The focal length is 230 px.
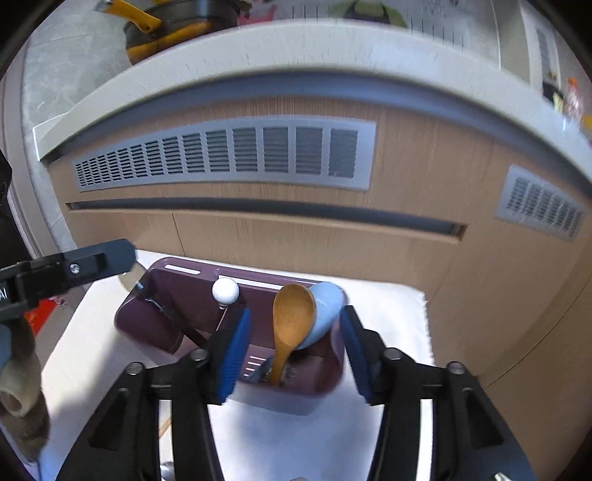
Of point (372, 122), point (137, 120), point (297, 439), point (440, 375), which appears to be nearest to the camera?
point (440, 375)

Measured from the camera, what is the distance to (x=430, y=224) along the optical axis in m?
0.27

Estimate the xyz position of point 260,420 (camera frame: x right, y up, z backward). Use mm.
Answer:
(-33, -166, -177)

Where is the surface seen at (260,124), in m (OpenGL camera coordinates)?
(-0.038, 0.142, -0.226)

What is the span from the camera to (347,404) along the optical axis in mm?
188

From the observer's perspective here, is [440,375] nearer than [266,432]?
Yes

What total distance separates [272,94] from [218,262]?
0.27m

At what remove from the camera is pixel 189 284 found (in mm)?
195

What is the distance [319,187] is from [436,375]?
231 millimetres

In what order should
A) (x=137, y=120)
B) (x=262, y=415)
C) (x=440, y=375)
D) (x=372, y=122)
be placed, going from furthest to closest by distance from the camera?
(x=137, y=120), (x=372, y=122), (x=262, y=415), (x=440, y=375)

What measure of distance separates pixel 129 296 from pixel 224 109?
22.5 cm

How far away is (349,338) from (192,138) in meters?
0.28

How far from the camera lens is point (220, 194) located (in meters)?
0.29

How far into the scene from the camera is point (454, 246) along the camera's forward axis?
0.873 ft

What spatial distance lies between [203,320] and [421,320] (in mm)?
270

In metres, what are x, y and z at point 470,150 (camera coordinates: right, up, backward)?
(0.206, 0.118, -0.187)

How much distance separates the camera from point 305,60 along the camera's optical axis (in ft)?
0.51

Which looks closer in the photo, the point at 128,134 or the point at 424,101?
the point at 424,101

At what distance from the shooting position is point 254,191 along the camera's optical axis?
0.919 feet

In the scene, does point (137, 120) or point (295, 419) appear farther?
point (137, 120)

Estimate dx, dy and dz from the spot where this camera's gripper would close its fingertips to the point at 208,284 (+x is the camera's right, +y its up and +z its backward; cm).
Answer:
(-7.7, 0.7, -6.1)

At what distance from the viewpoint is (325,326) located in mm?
158

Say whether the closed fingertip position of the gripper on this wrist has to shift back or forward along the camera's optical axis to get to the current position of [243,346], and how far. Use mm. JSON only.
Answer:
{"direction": "back", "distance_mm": 25}

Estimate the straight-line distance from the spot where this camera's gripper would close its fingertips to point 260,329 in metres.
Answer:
0.10

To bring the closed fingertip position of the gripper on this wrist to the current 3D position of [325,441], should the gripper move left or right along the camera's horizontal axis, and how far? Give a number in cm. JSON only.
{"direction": "right", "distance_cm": 2.8}

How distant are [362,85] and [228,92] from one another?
0.15m

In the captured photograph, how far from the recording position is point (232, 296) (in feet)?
0.55
